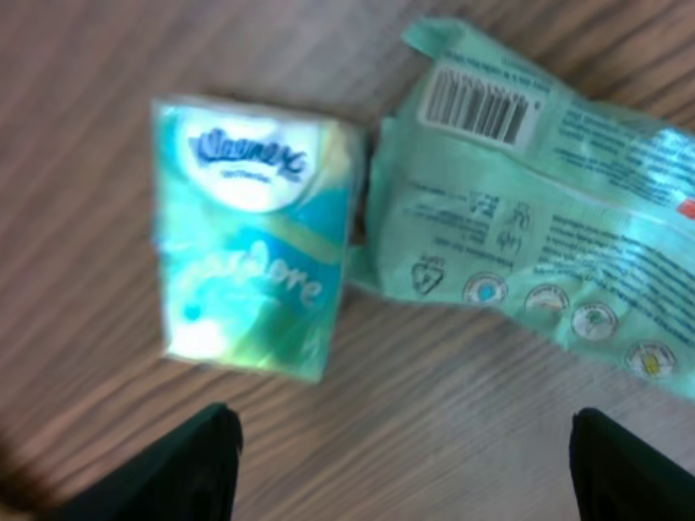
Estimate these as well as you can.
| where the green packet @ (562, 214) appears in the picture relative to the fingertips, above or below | above |
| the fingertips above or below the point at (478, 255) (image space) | below |
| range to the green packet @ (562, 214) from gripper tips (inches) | 2.7 |
